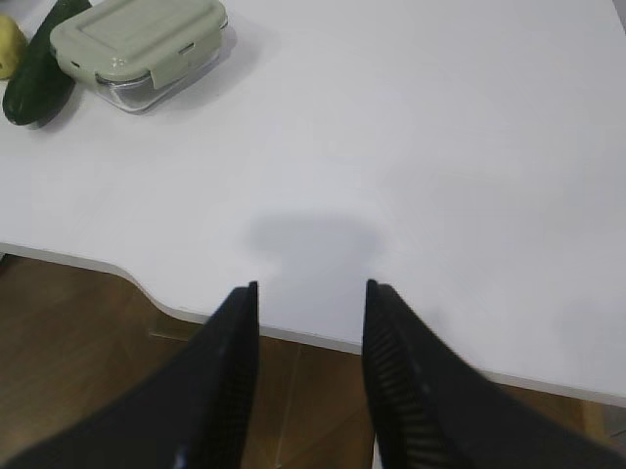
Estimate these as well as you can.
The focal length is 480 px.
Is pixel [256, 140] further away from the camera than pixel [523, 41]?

No

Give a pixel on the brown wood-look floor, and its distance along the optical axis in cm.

[89, 342], 118 cm

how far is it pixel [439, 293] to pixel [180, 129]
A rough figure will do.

About 26 cm

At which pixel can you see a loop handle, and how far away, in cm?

Can't see any loop handle

